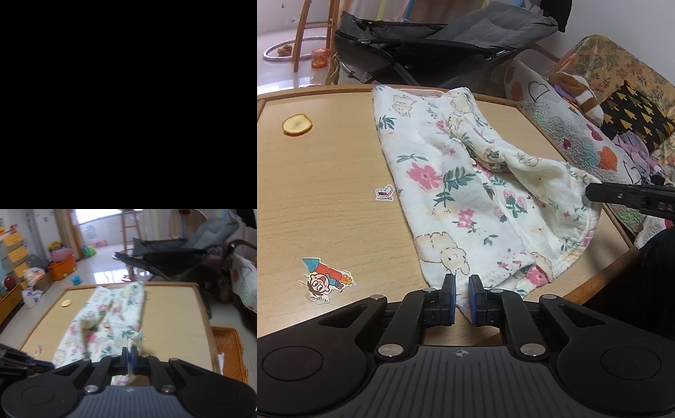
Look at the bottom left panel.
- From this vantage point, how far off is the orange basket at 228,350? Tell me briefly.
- Roughly 526 mm from the viewpoint.
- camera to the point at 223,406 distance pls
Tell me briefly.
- Roughly 34 mm from the viewpoint.
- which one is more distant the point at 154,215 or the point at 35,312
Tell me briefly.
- The point at 35,312, it's more distant.
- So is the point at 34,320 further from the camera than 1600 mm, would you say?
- no
